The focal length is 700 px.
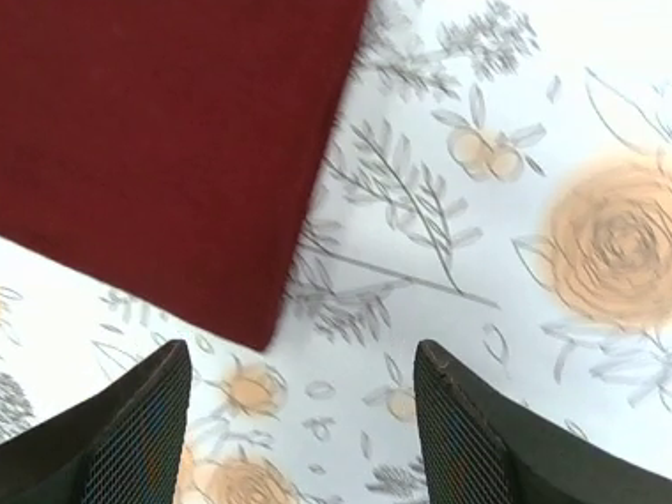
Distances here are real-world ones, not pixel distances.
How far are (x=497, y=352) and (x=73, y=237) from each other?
0.137 metres

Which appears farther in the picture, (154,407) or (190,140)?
(190,140)

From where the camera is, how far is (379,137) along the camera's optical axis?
18.9 centimetres

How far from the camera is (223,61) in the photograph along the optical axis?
193 mm

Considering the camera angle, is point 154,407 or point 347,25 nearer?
point 154,407

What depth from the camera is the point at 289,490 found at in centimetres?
22.3

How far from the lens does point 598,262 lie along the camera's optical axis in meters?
0.181

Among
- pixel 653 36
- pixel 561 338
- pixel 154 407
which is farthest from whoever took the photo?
pixel 561 338

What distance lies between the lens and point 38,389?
242 mm

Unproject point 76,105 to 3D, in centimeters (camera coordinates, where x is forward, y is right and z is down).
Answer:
(20.9, -7.9, -4.5)

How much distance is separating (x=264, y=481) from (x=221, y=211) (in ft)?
0.296

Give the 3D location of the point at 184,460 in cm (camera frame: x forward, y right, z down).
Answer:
(23.2, -5.1, 7.1)

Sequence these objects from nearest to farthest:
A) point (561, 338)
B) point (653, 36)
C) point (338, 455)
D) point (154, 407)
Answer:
point (154, 407) < point (653, 36) < point (561, 338) < point (338, 455)

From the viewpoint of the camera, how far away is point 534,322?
0.620 ft

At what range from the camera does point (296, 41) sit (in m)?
0.186

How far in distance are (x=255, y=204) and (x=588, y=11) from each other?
0.325 ft

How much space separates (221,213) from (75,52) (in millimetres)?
66

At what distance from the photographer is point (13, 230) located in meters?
0.229

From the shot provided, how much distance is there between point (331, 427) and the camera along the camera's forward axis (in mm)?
213

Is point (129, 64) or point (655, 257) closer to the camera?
point (655, 257)

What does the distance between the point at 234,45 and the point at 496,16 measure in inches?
2.75

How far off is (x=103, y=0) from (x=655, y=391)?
18.8 cm

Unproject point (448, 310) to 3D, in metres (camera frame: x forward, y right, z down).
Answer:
(0.195, 0.031, 0.016)
